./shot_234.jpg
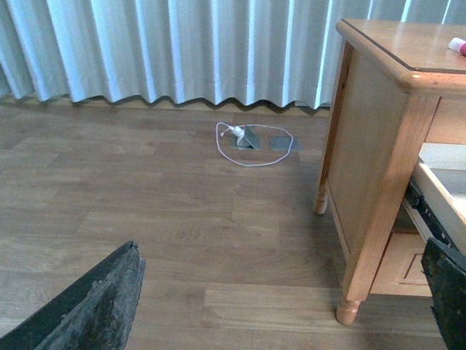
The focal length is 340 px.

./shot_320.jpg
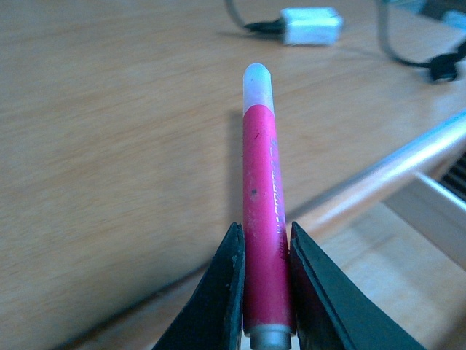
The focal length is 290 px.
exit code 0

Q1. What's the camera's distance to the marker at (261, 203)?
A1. 0.3 feet

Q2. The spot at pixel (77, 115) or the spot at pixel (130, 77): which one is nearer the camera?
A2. The spot at pixel (77, 115)

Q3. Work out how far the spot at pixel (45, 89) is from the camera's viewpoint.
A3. 0.7 feet

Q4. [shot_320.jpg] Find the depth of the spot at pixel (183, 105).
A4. 0.7 feet

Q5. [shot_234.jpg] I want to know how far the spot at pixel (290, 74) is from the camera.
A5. 5.2 feet

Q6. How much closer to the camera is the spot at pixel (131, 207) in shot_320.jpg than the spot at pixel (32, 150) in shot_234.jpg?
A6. 3.8 feet

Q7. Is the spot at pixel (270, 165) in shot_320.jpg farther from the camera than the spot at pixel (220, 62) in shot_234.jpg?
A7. No

